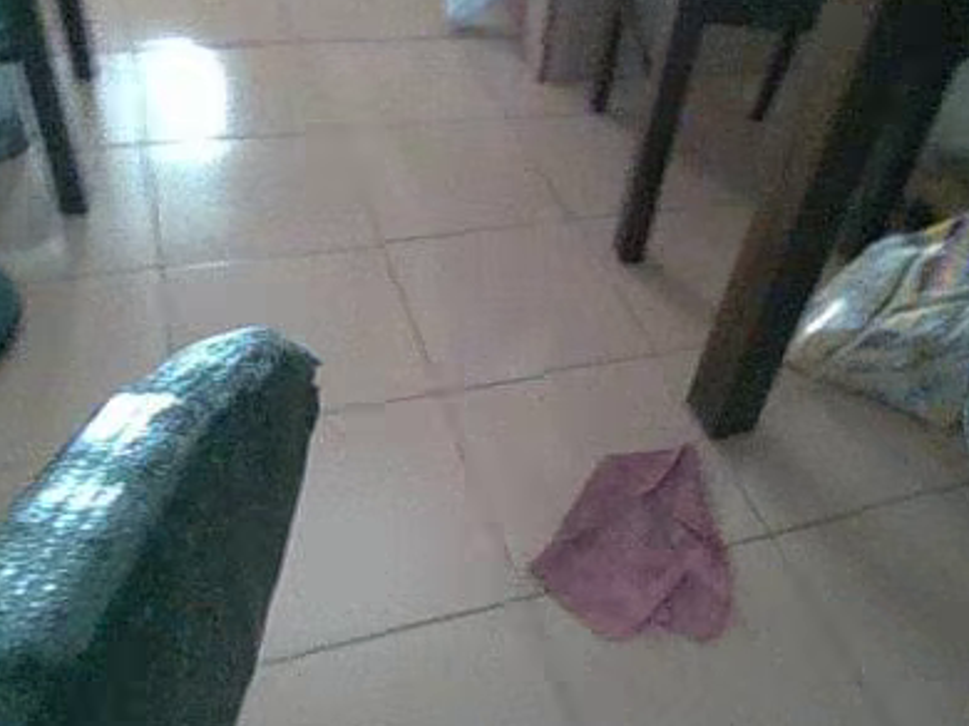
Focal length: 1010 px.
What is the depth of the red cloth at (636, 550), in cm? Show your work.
Actual span ~ 20.7 cm
Edges: (532, 565), (721, 539)
Span in the image = sqrt((721 - 532)**2 + (565 - 539)**2) = 191 px
Depth = focal length * actual span / span in the image = 1010 * 20.7 / 191 = 109.5 cm
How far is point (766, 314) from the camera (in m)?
1.05
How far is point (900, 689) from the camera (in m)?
0.98
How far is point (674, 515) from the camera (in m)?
1.09
